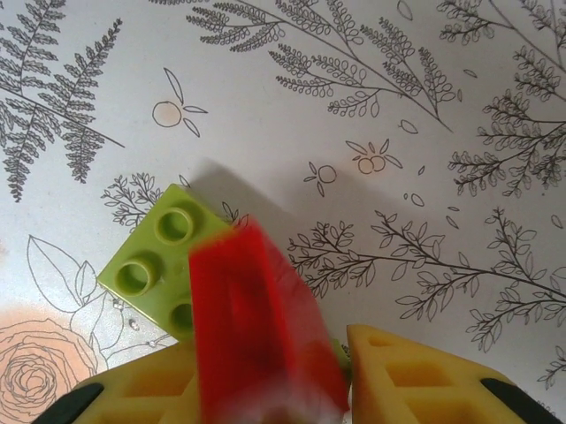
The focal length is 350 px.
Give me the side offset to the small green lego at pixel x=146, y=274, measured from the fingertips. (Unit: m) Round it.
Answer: 0.04 meters left
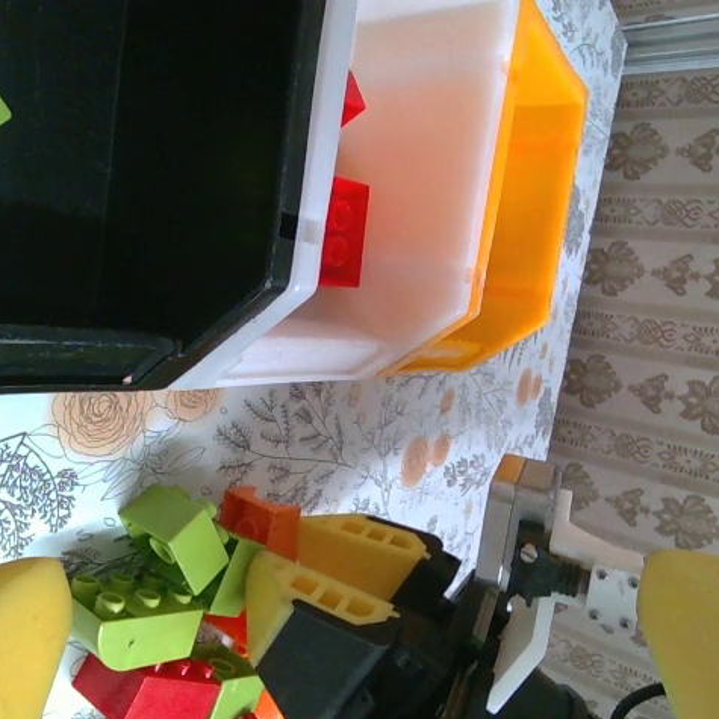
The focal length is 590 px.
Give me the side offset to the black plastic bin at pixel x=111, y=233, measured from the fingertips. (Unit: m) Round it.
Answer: 0.08 meters left
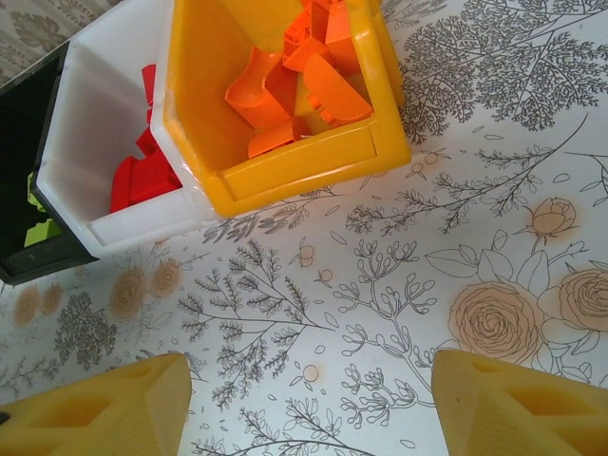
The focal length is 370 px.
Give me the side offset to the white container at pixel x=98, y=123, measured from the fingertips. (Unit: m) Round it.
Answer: 0.17 meters left
